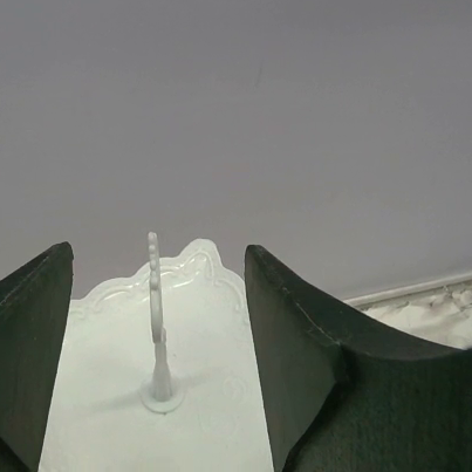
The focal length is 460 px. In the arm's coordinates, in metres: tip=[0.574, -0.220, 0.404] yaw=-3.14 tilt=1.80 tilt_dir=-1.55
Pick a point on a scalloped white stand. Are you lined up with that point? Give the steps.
Scalloped white stand: at (102, 430)
Where the gripper would land, going straight down: (152, 438)
Offset right in the picture ≈ -0.025 m
Offset up in the picture ≈ 0.004 m
Picture right, in the arm's axes = (cos(yaw), sin(yaw)) = (cos(-3.14), sin(-3.14)) = (-1.000, -0.002)
Picture up, in the arm's axes = (-sin(yaw), cos(yaw)) = (0.002, -1.000)
Move = offset right × picture right + offset up × picture up = -0.025 × (-1.000, -0.002) + 0.004 × (0.002, -1.000) = (0.025, -0.004) m
Target = tip + move = (0.574, -0.220) + (0.025, -0.004) = (0.599, -0.224) m
Distance to move = √(0.025² + (-0.004)²) = 0.025 m
Lined up (within 0.02 m)? 0.025 ≥ 0.02, so no
